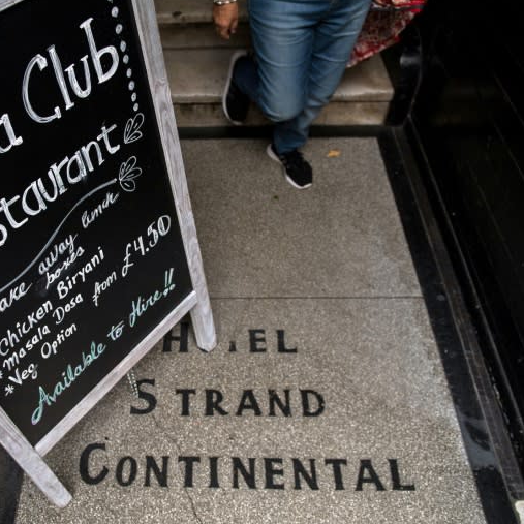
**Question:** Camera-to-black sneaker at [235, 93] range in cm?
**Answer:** 194

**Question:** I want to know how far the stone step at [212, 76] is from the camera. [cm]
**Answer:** 203

